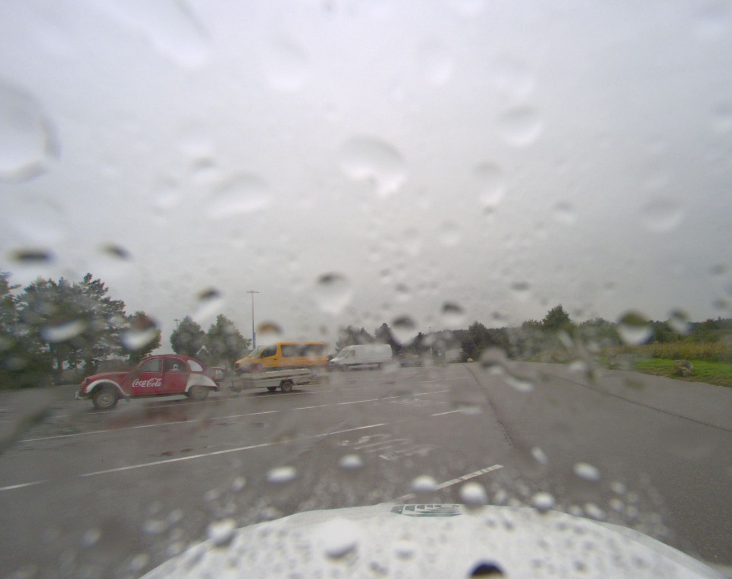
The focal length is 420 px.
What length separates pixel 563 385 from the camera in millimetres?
12659

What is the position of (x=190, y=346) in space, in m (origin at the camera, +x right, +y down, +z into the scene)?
(-15.65, 5.31, 40.11)

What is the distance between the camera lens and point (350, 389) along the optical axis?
15.6m

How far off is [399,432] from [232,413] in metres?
5.12

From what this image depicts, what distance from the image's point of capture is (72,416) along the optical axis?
11.2 metres

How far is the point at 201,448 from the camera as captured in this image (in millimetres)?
13554

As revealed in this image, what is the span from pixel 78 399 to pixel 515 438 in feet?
40.5

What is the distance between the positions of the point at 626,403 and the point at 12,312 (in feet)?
198

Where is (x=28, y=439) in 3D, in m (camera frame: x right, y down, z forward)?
(-6.10, 2.76, 8.26)

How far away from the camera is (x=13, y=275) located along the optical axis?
54.7 m

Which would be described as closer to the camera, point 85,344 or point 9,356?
point 9,356

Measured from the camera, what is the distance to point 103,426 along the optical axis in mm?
12510

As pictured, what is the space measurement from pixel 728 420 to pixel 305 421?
7.90 meters

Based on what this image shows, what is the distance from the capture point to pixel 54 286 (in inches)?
1964

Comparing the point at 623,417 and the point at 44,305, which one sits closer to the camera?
the point at 623,417

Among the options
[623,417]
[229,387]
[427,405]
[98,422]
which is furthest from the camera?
[229,387]

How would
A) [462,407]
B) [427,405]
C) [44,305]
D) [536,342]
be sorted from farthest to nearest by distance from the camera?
[536,342] > [44,305] > [427,405] > [462,407]

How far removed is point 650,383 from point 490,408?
246 inches

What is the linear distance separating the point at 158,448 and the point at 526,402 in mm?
10867

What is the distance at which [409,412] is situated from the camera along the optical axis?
922 centimetres

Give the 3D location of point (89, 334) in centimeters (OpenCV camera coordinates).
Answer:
(-1733, 301, 2908)

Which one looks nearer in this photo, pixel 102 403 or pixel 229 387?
pixel 102 403

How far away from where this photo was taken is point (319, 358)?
91.6ft
